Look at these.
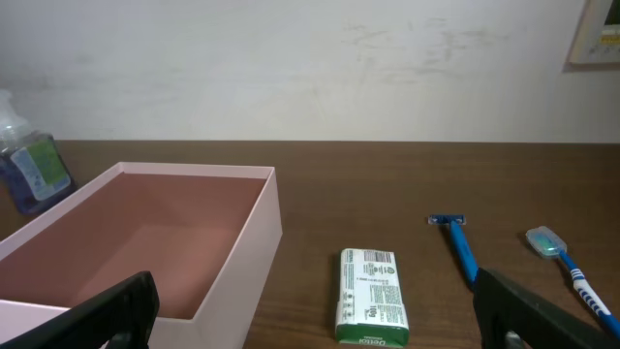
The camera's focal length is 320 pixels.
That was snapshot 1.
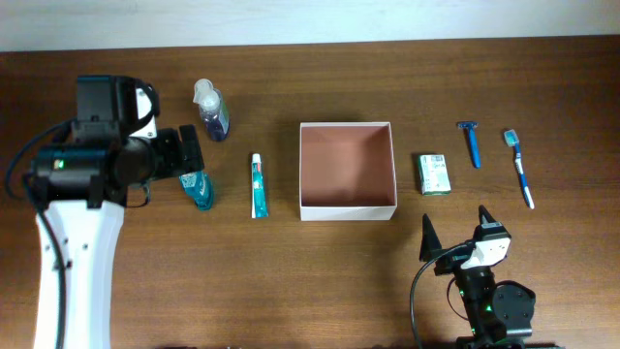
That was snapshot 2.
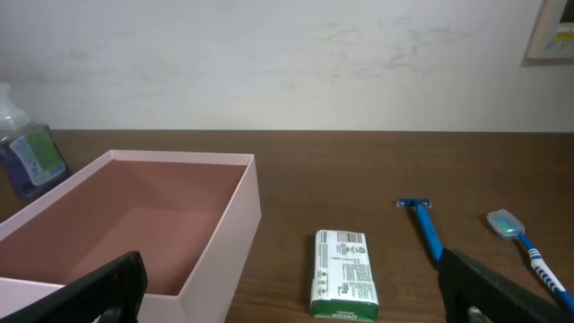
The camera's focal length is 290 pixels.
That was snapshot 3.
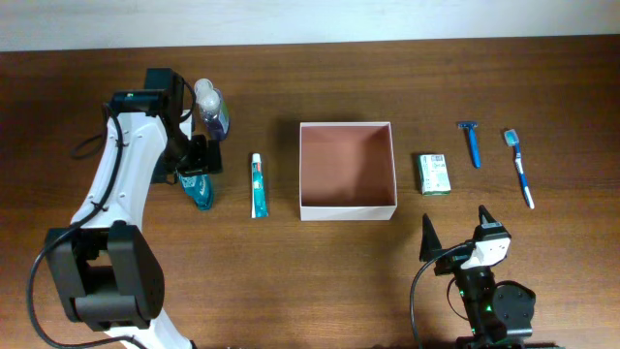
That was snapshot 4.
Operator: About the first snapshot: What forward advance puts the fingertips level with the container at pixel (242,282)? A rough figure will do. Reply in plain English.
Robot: 12 cm in the pointing direction.
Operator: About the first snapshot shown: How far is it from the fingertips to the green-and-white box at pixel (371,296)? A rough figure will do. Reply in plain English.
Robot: The fingertips are 19 cm from the green-and-white box at pixel (371,296).
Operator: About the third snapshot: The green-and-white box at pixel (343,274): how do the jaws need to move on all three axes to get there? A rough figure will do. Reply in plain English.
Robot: The move is 5 cm right, 13 cm down and 13 cm forward.
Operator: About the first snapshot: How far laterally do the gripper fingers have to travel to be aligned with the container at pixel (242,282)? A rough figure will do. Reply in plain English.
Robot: It's 5 cm left.
